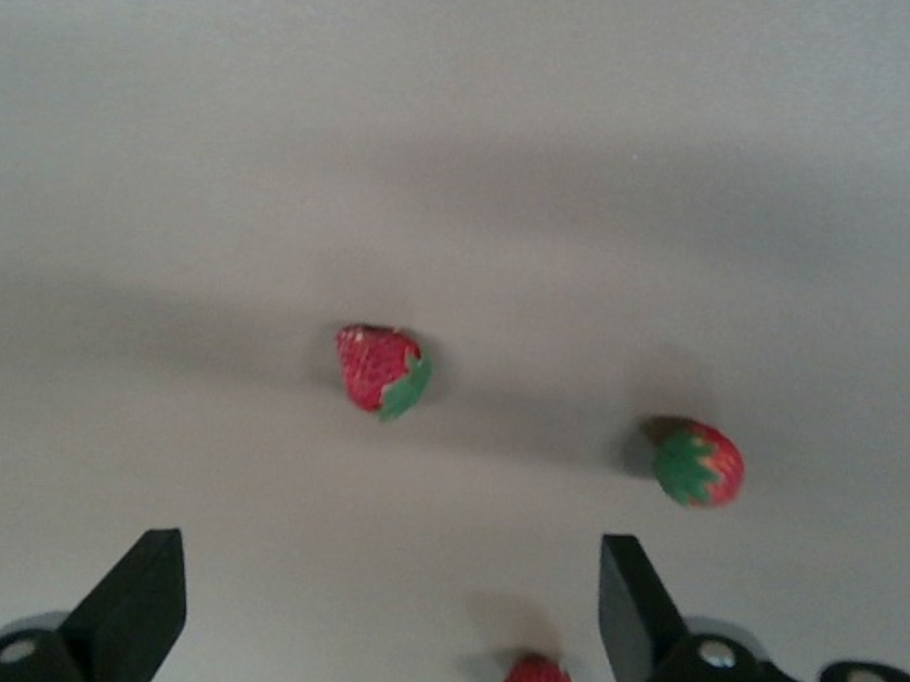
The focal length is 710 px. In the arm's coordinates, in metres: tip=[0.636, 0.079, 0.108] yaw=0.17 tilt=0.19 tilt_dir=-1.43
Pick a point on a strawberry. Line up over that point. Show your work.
Strawberry: at (387, 367)
Spot straight below the gripper: (413, 386)
Gap right in the image ≈ -0.009 m
Gap up in the image ≈ 0.008 m
Image right, in the arm's axes = (cos(yaw), sin(yaw)) = (cos(0.17), sin(0.17)) = (0.986, 0.169)
Image up, in the arm's axes = (-sin(yaw), cos(yaw)) = (-0.169, 0.986)
Move = gap right × image right + gap up × image up = -0.009 × (0.986, 0.169) + 0.008 × (-0.169, 0.986) = (-0.010, 0.006) m
New position = tip + move = (0.636, 0.079) + (-0.010, 0.006) = (0.626, 0.085) m
Length of the move = √((-0.010)² + 0.006²) = 0.012 m
Lined up before the move (within 0.02 m)? 0.012 < 0.02, so yes
